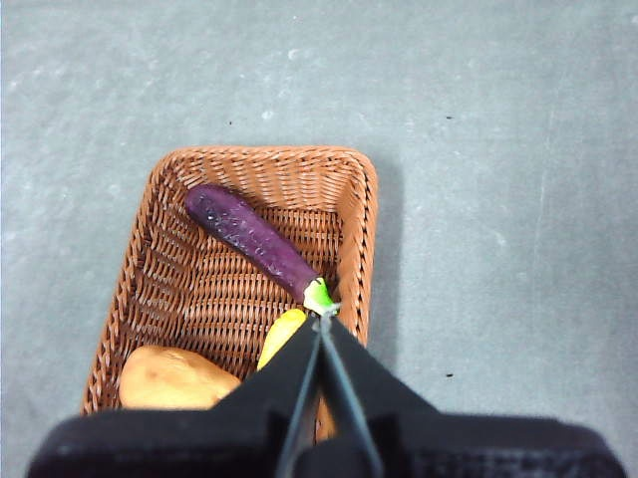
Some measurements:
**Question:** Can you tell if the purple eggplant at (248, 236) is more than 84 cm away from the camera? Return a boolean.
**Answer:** false

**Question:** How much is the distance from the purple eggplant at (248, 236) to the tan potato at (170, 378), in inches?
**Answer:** Around 4.8 in.

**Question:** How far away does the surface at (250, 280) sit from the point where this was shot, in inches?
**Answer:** Depth: 15.3 in.

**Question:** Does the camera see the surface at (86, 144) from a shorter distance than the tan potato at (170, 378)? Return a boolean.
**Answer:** false

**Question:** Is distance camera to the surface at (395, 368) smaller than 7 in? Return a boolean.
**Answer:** false

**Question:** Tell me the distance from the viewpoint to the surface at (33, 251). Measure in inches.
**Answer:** Approximately 17.4 in.

